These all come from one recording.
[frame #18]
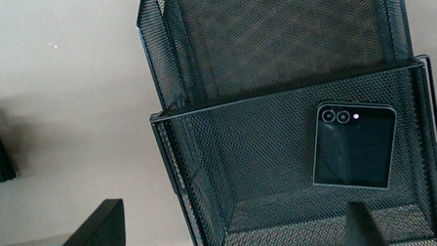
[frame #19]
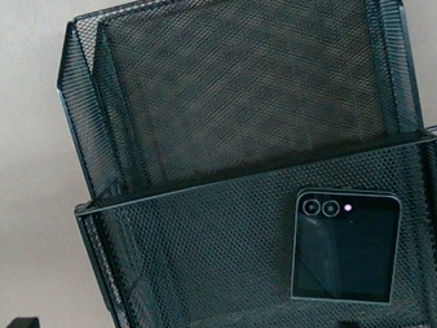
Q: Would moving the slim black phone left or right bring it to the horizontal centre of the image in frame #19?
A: left
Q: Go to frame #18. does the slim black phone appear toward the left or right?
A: right
